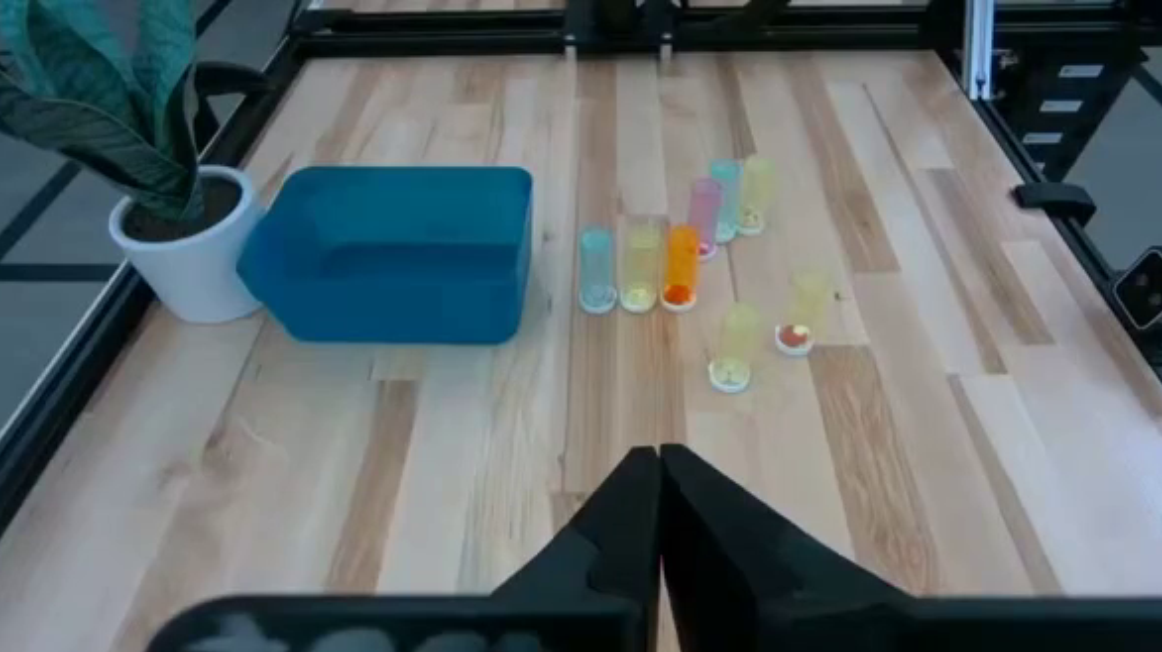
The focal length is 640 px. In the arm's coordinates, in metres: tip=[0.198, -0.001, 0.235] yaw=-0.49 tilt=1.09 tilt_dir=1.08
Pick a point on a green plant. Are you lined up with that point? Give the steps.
Green plant: at (110, 123)
Where the gripper would land if lowered vertically: below the image
Offset right in the image: about -0.280 m
Offset up in the image: about 0.271 m
Image right, in the arm's axes = (cos(yaw), sin(yaw)) = (cos(-0.49), sin(-0.49)) = (0.882, -0.471)
Image up, in the arm's axes = (-sin(yaw), cos(yaw)) = (0.471, 0.882)
Move = offset right * image right + offset up * image up = -0.280 * (0.882, -0.471) + 0.271 * (0.471, 0.882) = (-0.119, 0.371) m
New position = tip + move = (0.198, -0.001) + (-0.119, 0.371) = (0.079, 0.370) m
Distance to move = sqrt((-0.119)^2 + 0.371^2) = 0.390 m
Lined up (within 0.02 m)? 0.390 >= 0.02, so no
